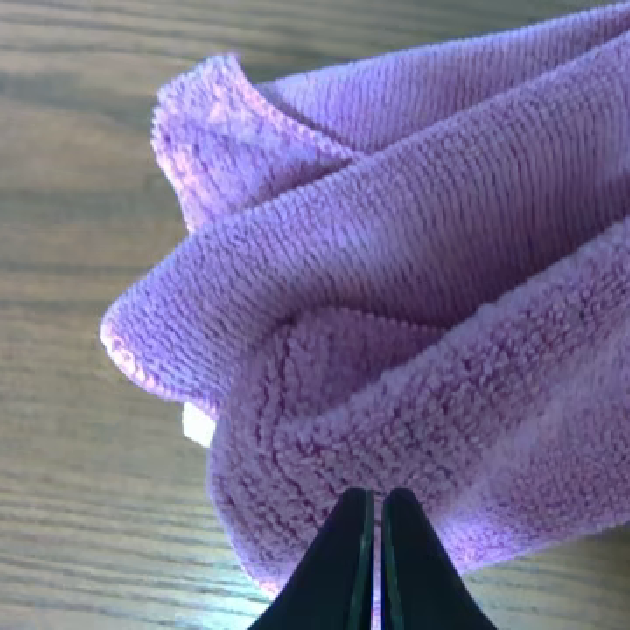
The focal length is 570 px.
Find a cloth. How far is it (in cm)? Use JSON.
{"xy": [494, 307], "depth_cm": 11.1}
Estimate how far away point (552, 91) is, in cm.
11.9
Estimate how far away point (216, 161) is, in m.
0.144
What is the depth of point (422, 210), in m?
0.121
